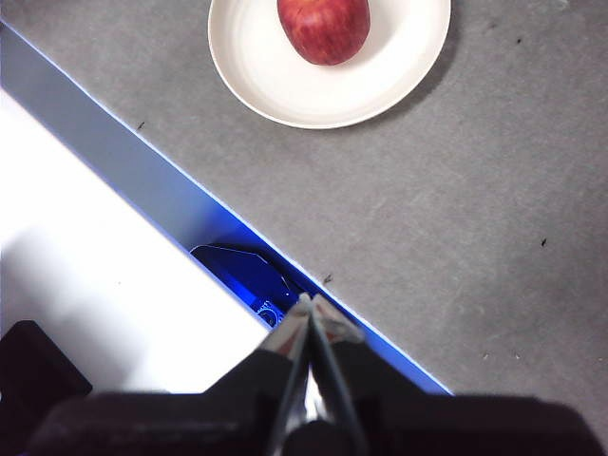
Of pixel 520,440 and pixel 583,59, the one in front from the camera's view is pixel 520,440.
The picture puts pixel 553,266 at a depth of 0.313 m.
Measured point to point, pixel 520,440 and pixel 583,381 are 0.303 m apart.
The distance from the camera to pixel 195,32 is 0.397 m.
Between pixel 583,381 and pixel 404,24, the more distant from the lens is pixel 404,24.
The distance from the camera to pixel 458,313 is 0.318 m.
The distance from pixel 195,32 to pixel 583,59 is 0.330 m.
